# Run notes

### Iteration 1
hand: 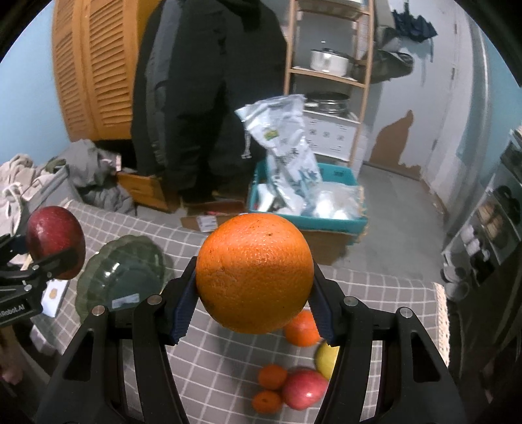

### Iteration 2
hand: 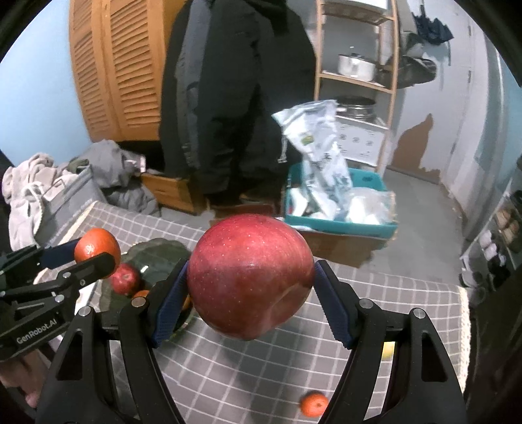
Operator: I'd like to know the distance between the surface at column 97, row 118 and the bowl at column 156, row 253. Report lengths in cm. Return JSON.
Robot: {"result_cm": 97.3}
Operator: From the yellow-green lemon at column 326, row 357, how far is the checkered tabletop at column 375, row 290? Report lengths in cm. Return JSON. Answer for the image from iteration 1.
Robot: {"result_cm": 18.6}
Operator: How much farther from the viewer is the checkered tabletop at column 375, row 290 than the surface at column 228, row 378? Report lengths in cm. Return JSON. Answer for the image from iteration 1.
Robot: {"result_cm": 9.8}
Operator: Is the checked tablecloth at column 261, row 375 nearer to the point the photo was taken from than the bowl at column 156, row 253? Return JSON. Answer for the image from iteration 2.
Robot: {"result": true}
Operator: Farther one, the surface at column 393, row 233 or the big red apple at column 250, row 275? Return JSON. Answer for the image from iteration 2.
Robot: {"result": "surface at column 393, row 233"}
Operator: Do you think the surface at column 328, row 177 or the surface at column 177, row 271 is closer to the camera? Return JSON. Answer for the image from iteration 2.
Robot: {"result": "surface at column 177, row 271"}
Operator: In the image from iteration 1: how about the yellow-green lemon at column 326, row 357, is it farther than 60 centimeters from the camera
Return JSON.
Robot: {"result": false}
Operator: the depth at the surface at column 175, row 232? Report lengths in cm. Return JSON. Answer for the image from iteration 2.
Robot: {"result_cm": 46.8}
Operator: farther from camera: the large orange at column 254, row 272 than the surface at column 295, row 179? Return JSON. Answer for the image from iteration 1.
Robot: {"result": false}
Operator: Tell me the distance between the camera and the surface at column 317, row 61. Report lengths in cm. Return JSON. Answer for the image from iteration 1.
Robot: {"result_cm": 56.8}
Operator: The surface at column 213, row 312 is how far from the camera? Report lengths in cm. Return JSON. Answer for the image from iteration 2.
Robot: {"result_cm": 7.9}
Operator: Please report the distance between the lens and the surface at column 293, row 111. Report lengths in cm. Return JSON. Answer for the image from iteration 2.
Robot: {"result_cm": 47.3}
